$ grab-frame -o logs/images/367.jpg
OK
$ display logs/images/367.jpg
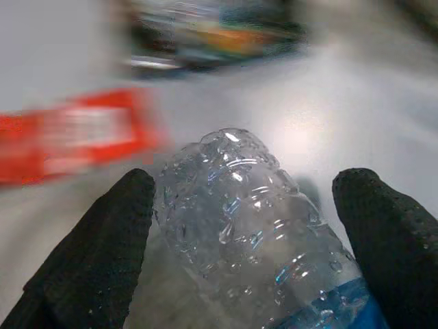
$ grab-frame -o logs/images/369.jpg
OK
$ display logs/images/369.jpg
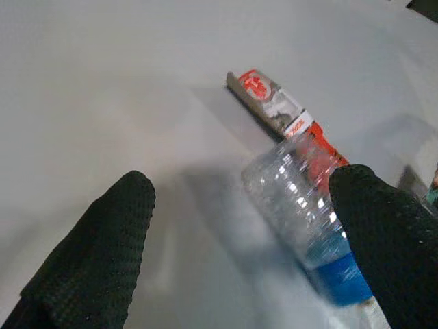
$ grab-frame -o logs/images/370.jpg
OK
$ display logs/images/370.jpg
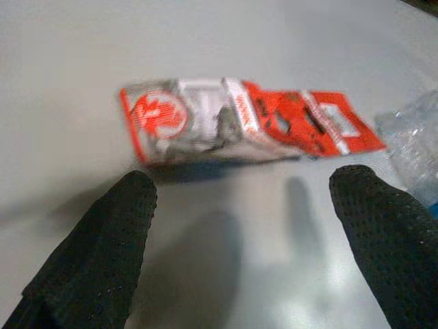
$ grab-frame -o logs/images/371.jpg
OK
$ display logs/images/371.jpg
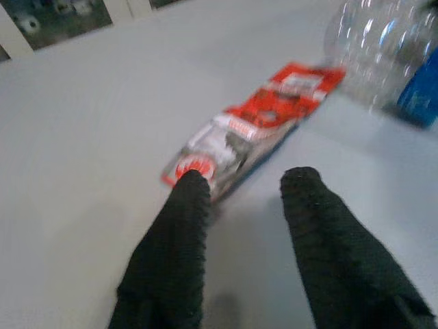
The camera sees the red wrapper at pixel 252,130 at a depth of 20 cm.
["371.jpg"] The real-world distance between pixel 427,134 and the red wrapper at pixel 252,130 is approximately 11 cm.
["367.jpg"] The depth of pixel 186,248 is 10 cm.
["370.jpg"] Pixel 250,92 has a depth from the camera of 17 cm.
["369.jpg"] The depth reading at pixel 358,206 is 8 cm.
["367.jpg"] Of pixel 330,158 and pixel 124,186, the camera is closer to pixel 124,186.
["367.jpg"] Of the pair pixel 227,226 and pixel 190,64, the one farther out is pixel 190,64.
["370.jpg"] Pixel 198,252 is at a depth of 11 cm.
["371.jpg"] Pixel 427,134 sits 18 cm from the camera.
